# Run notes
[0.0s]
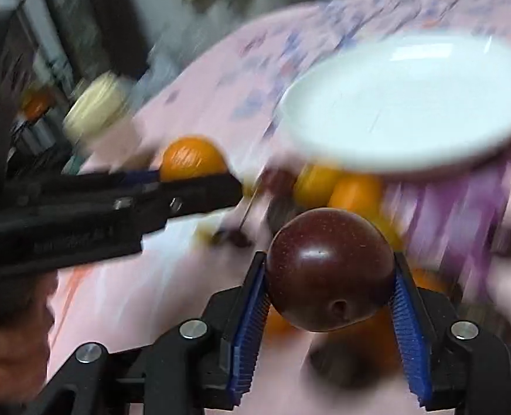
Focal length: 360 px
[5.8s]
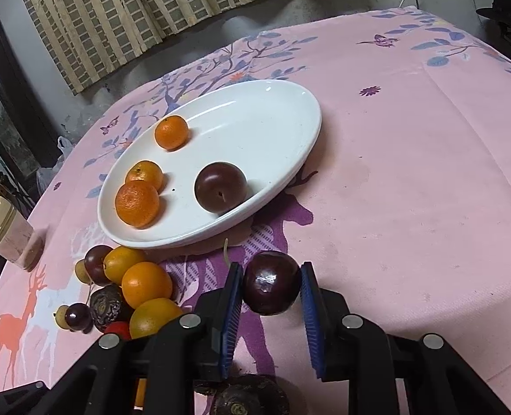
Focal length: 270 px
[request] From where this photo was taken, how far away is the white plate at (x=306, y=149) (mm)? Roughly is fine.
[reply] About 195 mm.
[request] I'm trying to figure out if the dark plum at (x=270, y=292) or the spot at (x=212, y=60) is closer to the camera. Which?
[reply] The dark plum at (x=270, y=292).
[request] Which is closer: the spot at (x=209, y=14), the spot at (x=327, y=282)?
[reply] The spot at (x=327, y=282).
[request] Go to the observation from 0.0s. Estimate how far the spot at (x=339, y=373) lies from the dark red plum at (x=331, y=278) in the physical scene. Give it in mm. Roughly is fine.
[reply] About 87 mm.
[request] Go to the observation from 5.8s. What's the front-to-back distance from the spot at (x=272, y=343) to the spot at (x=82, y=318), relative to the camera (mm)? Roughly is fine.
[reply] About 51 mm.
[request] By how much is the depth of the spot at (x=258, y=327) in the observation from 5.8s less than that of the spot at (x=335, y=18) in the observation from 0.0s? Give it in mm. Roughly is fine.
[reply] 440 mm.
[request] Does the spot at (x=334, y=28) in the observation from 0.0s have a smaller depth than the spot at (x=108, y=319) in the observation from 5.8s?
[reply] No.
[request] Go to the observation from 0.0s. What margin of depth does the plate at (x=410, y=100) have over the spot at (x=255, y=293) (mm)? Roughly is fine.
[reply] About 222 mm.
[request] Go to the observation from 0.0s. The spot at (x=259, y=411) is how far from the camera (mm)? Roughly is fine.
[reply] About 178 mm.
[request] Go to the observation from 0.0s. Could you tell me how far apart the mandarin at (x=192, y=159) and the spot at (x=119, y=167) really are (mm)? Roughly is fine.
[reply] About 294 mm.
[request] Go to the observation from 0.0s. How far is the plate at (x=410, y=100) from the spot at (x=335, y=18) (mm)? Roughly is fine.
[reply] About 366 mm.
